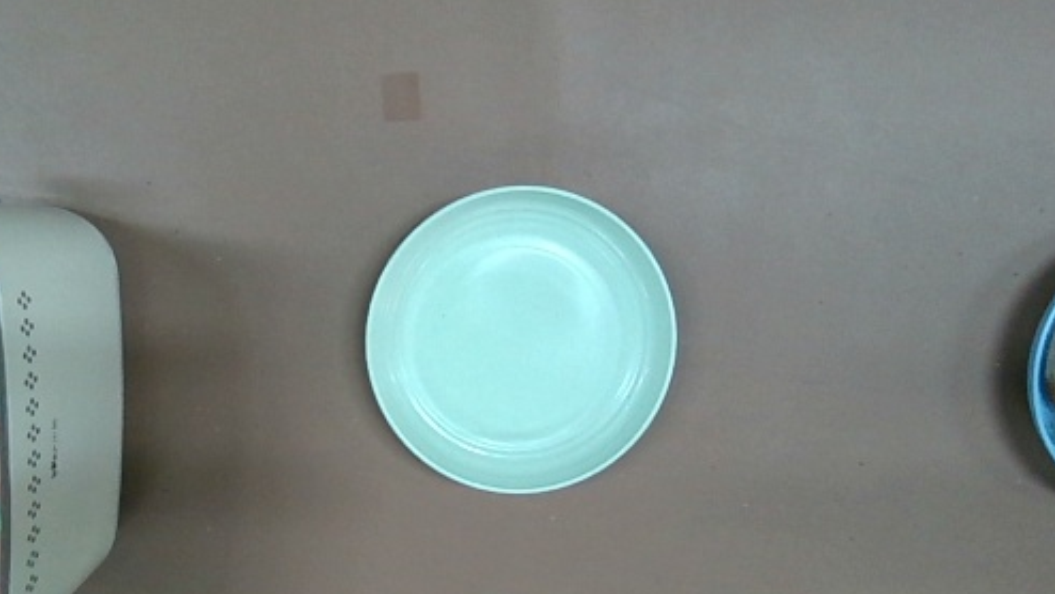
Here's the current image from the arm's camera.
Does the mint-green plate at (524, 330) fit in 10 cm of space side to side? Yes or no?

no

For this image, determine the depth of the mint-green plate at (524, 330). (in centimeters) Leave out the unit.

54.4

